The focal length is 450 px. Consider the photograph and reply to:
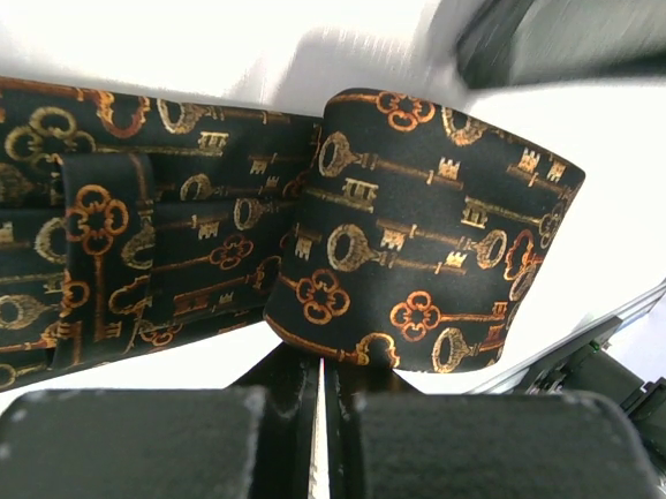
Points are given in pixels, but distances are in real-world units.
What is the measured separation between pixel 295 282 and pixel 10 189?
5.5 cm

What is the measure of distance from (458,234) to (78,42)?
75mm

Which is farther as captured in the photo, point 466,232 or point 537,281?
point 537,281

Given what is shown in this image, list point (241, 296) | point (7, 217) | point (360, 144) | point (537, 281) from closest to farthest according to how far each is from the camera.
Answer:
point (7, 217) < point (360, 144) < point (241, 296) < point (537, 281)

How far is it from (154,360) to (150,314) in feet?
0.098

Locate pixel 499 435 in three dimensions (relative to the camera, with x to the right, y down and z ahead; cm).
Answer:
(1.2, 1.3, 3.0)

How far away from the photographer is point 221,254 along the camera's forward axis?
0.339 ft

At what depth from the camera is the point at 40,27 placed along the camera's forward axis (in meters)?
0.064

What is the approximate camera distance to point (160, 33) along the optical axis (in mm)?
73

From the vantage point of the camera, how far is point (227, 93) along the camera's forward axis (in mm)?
88

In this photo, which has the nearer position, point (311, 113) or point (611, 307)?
point (311, 113)

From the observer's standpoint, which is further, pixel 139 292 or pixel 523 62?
pixel 523 62

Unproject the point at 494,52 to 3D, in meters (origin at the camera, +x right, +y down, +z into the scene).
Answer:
(0.040, -0.048, 0.108)

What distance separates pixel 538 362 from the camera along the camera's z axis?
431mm

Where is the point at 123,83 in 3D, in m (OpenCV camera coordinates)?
(-0.036, -0.029, 0.076)

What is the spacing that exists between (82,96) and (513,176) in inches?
3.15

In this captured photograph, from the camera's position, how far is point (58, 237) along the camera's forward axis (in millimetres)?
74

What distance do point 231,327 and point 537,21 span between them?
0.107m

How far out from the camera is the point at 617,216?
301mm

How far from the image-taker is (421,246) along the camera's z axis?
91 millimetres

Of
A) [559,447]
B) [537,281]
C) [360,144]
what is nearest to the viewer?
[559,447]

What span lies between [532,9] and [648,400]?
46.2cm

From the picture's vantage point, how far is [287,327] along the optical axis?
9.9 cm
